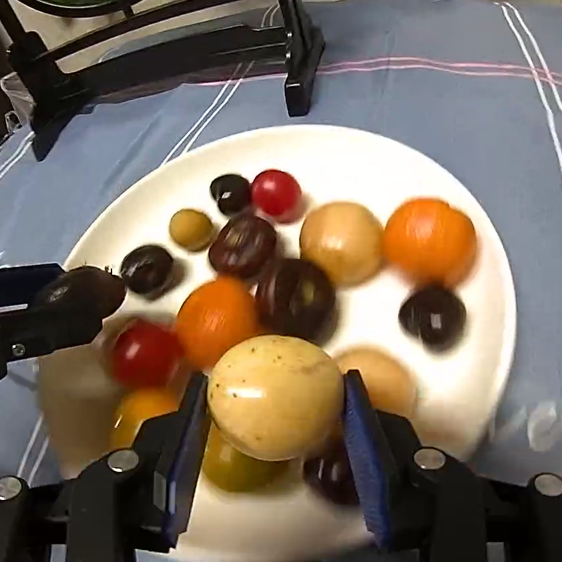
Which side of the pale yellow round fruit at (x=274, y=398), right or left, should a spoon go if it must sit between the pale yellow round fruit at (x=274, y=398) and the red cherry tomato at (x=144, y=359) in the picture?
left
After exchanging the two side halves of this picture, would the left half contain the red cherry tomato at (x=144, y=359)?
no
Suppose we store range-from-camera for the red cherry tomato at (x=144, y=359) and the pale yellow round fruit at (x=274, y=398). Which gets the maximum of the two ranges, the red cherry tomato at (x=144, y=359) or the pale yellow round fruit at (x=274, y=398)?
the red cherry tomato
